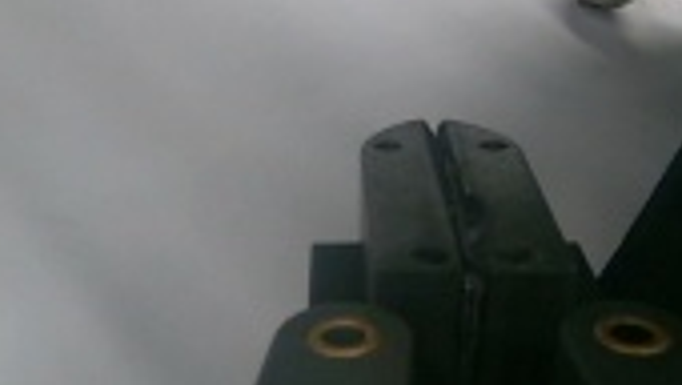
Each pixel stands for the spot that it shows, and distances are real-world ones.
The vector from point (383, 118) to point (343, 186) has a length of 1.5 centimetres.
The range from the camera to point (383, 118) is 14.6 centimetres.
Comparing point (170, 142) and point (675, 26), the smaller distance from the camera belongs to point (170, 142).
The segment joining point (675, 26) and point (170, 142) has a length of 9.6 centimetres.
